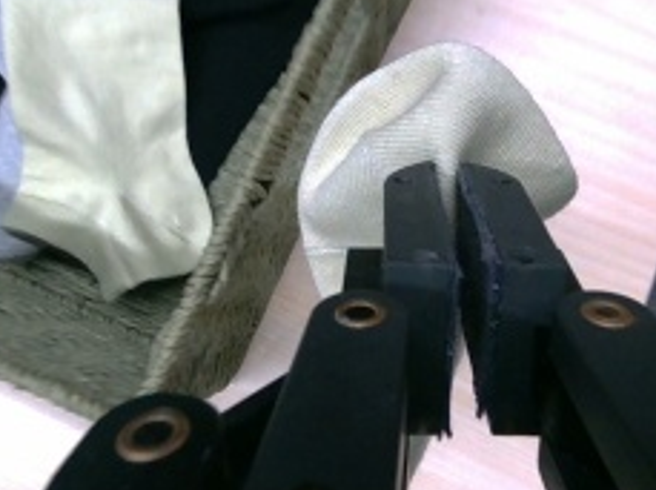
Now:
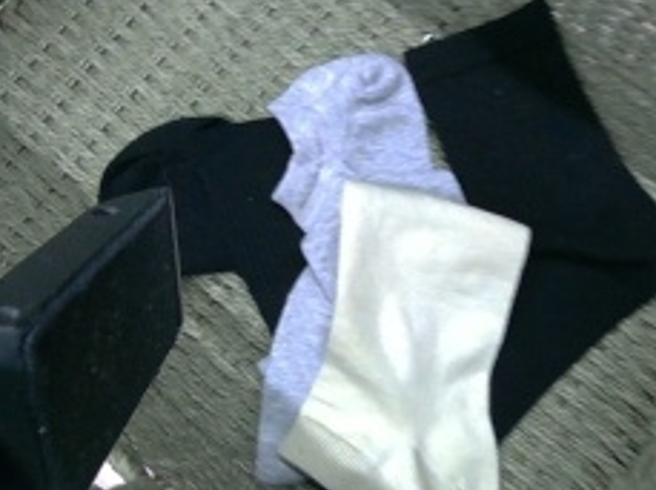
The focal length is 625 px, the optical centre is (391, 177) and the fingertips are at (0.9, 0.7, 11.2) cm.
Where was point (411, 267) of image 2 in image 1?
[81, 48]
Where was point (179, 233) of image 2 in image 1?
out of view
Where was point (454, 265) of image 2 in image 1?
[119, 39]
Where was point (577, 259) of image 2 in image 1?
[240, 17]
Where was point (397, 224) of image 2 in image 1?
[58, 14]
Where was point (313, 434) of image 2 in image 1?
[27, 203]
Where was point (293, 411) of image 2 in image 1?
[13, 195]
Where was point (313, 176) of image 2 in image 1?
out of view
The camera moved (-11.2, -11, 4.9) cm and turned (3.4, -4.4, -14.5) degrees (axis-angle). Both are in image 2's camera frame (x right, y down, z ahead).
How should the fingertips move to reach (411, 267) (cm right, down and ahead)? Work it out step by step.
In image 1: (81, 48)
Lens distortion: small
With the camera's turn undone = (81, 48) rotated by (-3.4, 4.4, 14.5) degrees = (177, 25)
Disparity in y = 25 - 267 = -242 px
Pixels from centre = 25 - 177 = -152 px
Depth = (focal length * move down - pixels from centre * move ahead) / disparity = (625 * (-11) - (-152) * 4.9) / (-242) = (-6875 - (-744.8)) / (-242) = -6130.2 / (-242) = 25.3 cm
Right of the camera = (x - centre x) * depth / focal length = (411 - 391) * 25.3 / 625 = 0.8 cm
Down from the camera = (y - centre y) * depth / focal length = (267 - 177) * 25.3 / 625 = 3.6 cm
From the fingertips = (right, down, depth) - fingertips = (0.8, 3.6, 25.3) - (0.9, 0.7, 11.2) = (-0.1, 2.9, 14.1) cm
Between the fingers? no
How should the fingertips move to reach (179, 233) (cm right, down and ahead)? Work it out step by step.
In image 1: out of view, so can't triangulate
Estimated depth ≈ 28.2 cm
Right of the camera = (x - centre x) * depth / focal length = (179 - 391) * 28.2 / 625 = -9.6 cm
Down from the camera = (y - centre y) * depth / focal length = (233 - 177) * 28.2 / 625 = 2.5 cm
From the fingertips = (right, down, depth) - fingertips = (-9.6, 2.5, 28.2) - (0.9, 0.7, 11.2) = (-10.5, 1.8, 17.0) cm
Between the fingers? no
